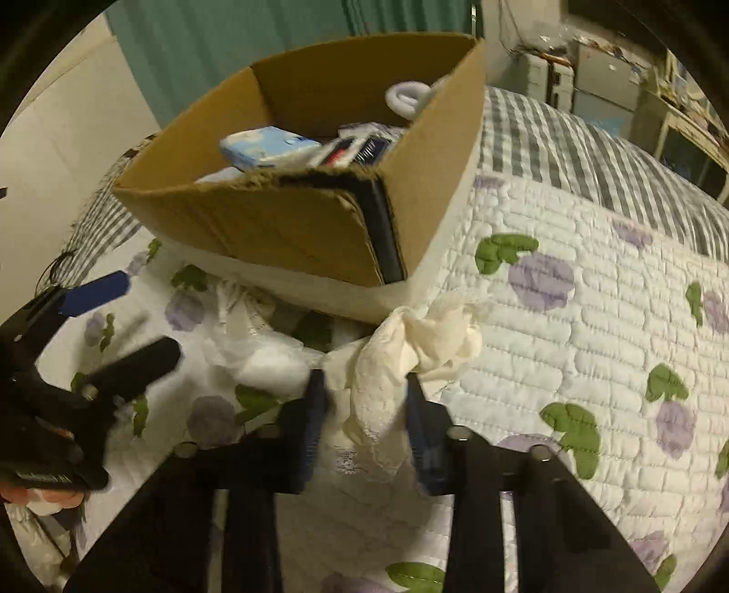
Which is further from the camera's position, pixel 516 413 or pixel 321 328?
pixel 321 328

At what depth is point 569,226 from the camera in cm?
16.0

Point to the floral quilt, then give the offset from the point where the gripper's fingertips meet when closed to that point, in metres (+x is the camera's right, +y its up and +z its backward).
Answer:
(592, 319), offset (0.139, 0.028, 0.000)

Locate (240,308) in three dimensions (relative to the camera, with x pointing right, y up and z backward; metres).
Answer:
(-0.069, -0.001, -0.147)

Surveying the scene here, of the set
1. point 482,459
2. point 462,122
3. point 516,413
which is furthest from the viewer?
point 516,413

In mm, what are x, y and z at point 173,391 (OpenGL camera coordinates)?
(-139, -62, -164)

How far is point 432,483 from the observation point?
2.53 inches

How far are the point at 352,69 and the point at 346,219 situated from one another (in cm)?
20.1

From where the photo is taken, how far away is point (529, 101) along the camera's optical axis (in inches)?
9.60

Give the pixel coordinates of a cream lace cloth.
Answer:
(410,351)

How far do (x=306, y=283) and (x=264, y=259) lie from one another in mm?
20

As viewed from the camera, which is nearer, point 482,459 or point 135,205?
point 482,459

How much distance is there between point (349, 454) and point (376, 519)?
38 millimetres

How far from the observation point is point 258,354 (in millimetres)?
132

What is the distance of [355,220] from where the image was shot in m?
0.069

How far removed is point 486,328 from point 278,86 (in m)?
0.281

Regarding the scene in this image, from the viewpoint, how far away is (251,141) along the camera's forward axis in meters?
0.169

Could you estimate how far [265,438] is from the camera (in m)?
0.074

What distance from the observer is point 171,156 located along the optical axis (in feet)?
0.548
